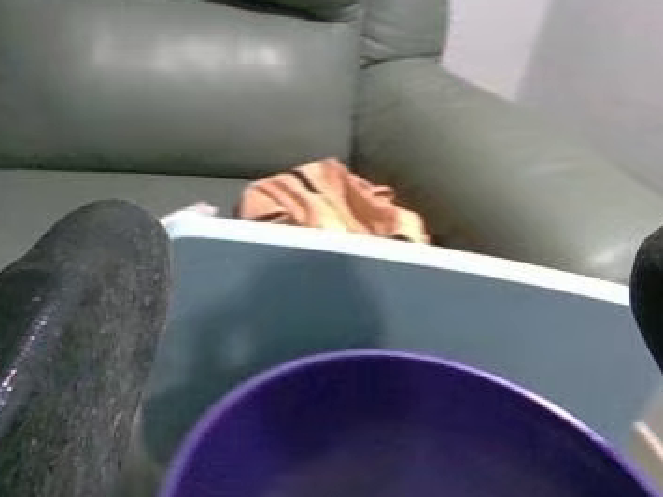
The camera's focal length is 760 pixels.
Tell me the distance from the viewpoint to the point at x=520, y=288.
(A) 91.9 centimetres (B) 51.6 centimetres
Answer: B
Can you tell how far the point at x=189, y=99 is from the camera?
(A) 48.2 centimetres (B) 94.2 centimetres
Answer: B
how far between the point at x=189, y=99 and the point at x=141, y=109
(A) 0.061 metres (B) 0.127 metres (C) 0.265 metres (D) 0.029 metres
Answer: A
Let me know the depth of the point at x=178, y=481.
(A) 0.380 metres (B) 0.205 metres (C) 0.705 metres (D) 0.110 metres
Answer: A
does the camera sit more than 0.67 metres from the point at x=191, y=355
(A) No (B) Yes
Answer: A
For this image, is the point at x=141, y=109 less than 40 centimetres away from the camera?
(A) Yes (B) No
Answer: B
